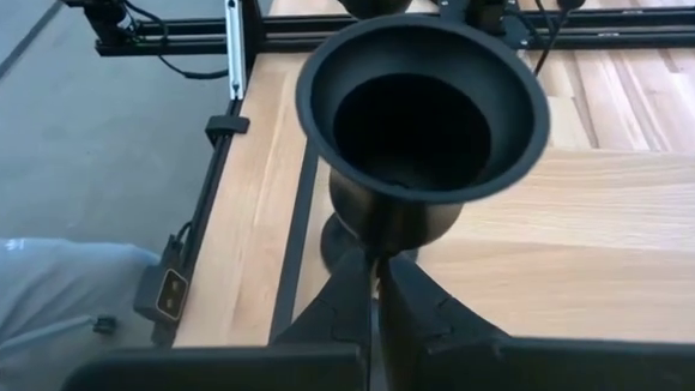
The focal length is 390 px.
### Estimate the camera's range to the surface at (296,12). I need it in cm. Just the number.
68.3

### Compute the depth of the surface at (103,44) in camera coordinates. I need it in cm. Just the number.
59.4

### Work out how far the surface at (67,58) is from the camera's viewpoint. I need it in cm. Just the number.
184.0

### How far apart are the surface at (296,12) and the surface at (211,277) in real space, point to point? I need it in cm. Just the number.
49.4

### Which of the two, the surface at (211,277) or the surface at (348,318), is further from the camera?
surface at (211,277)

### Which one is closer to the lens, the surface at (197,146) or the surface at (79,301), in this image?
surface at (79,301)

